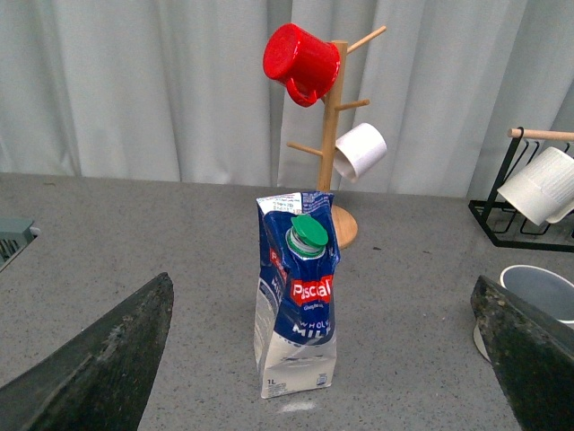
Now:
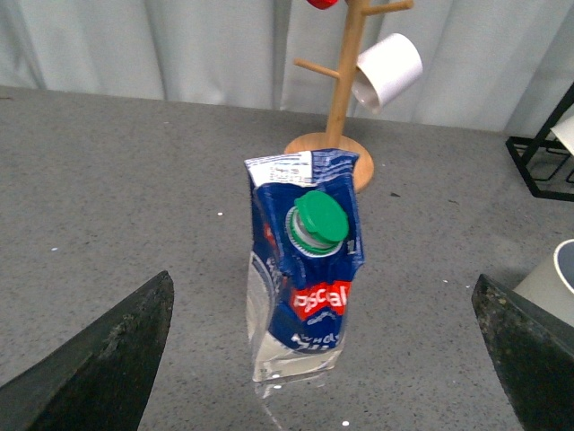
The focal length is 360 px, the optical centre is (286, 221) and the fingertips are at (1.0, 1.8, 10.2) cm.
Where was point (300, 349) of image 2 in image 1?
[299, 339]
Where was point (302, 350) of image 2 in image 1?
[301, 340]
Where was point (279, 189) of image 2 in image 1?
[280, 216]
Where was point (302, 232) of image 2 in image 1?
[297, 240]
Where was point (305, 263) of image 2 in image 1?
[300, 264]
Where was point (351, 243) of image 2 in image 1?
[331, 250]
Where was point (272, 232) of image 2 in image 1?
[276, 249]
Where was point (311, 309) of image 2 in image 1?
[305, 298]
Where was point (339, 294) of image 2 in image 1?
[325, 286]
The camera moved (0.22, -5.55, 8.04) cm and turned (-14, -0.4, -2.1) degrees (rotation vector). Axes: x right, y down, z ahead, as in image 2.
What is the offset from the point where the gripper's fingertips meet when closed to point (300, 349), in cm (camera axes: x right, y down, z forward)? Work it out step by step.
In image 1: (299, 339)
Lens distortion: small
With the camera's turn undone = (299, 339) rotated by (14, 0.4, 2.1) degrees = (298, 248)
Disparity in y = 248 - 349 = -101 px
Pixels from centre = 248 - 221 = 27 px
Depth = (focal length * move down - pixels from centre * move ahead) / disparity = (360 * (-5.55) - 27 * 8.04) / (-101) = (-1998 - 217.08) / (-101) = -2215.08 / (-101) = 21.9 cm
Right of the camera = (x - centre x) * depth / focal length = (300 - 286) * 21.9 / 360 = 0.9 cm
Down from the camera = (y - centre y) * depth / focal length = (349 - 221) * 21.9 / 360 = 7.8 cm
Offset = (right, down, depth) - fingertips = (0.9, 7.8, 21.9) - (1.0, 1.8, 10.2) = (-0.1, 6.0, 11.7) cm
Between the fingers? no
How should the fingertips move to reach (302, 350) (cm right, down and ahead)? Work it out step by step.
In image 1: (301, 340)
Lens distortion: small
With the camera's turn undone = (301, 340) rotated by (14, 0.4, 2.1) degrees = (300, 249)
Disparity in y = 249 - 350 = -101 px
Pixels from centre = 249 - 221 = 28 px
Depth = (focal length * move down - pixels from centre * move ahead) / disparity = (360 * (-5.55) - 28 * 8.04) / (-101) = (-1998 - 225.12) / (-101) = -2223.12 / (-101) = 22.0 cm
Right of the camera = (x - centre x) * depth / focal length = (302 - 286) * 22.0 / 360 = 1.0 cm
Down from the camera = (y - centre y) * depth / focal length = (350 - 221) * 22.0 / 360 = 7.9 cm
Offset = (right, down, depth) - fingertips = (1.0, 7.9, 22.0) - (1.0, 1.8, 10.2) = (0.0, 6.1, 11.8) cm
Between the fingers? no
